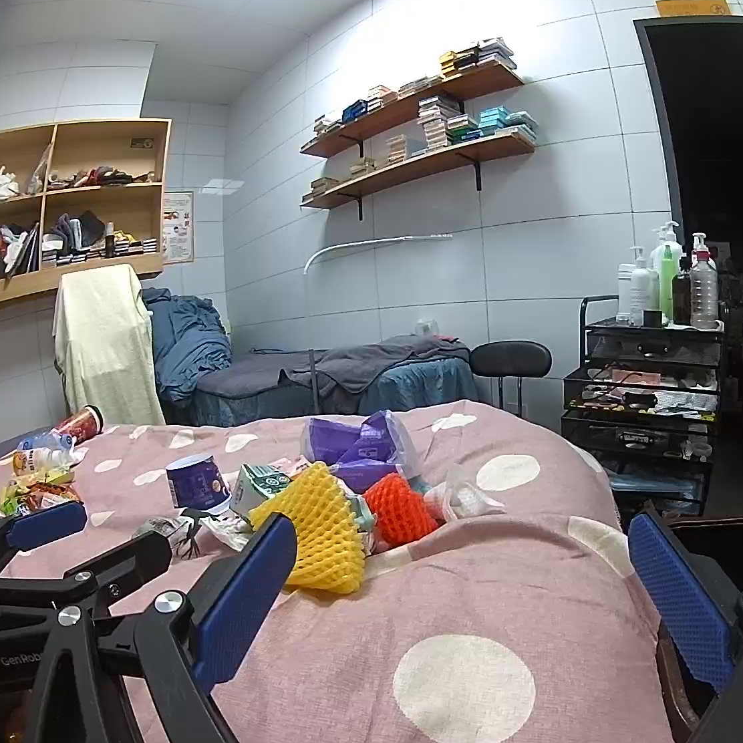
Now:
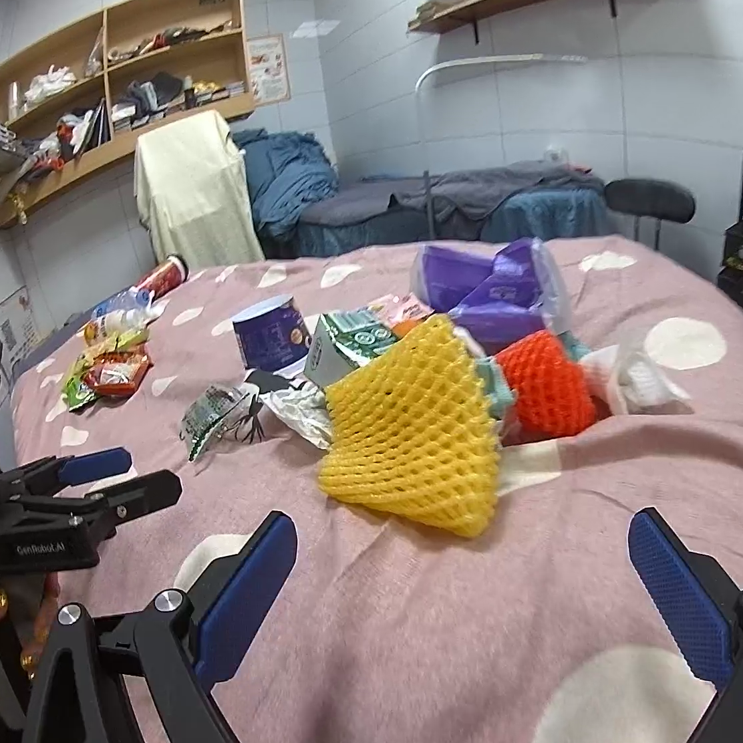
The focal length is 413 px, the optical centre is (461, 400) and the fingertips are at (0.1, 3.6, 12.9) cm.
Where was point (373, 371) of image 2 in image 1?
[280, 499]
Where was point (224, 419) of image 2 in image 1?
[168, 540]
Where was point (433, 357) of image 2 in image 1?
[317, 486]
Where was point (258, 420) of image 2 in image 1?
[195, 541]
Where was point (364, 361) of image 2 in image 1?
[273, 495]
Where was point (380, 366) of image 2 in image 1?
[284, 495]
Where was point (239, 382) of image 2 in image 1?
[175, 515]
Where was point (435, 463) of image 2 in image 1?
[322, 548]
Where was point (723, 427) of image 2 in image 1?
[522, 516]
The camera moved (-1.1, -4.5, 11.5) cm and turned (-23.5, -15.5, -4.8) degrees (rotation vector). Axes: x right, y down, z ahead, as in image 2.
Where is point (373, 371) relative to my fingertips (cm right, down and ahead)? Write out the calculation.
In image 1: (280, 499)
Lens distortion: too large to triangulate
Depth by eye ≈ 19.7 cm
Right of the camera = (x - centre x) · depth / focal length = (373 - 461) · 19.7 / 413 = -4.2 cm
Down from the camera = (y - centre y) · depth / focal length = (371 - 400) · 19.7 / 413 = -1.4 cm
From the fingertips = (right, down, depth) - fingertips = (-4.2, -1.4, 19.7) - (0.1, 3.6, 12.9) = (-4.3, -5.0, 6.8) cm
Would the fingertips close on that exact spot? no
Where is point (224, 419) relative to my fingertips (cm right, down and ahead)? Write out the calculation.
In image 1: (168, 540)
Lens distortion: too large to triangulate
Depth by eye ≈ 26.9 cm
Right of the camera ≈ -17.6 cm
Down from the camera ≈ 1.4 cm
From the fingertips = (right, down, depth) - fingertips = (-17.6, 1.4, 26.9) - (0.1, 3.6, 12.9) = (-17.7, -2.2, 14.0) cm
Would the fingertips close on that exact spot? no
